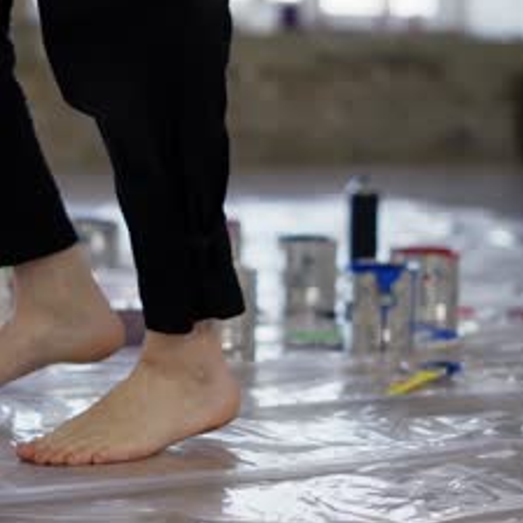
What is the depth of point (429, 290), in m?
2.10
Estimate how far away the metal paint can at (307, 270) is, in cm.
231.1
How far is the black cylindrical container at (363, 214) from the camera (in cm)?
258.0
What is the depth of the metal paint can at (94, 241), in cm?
275.6
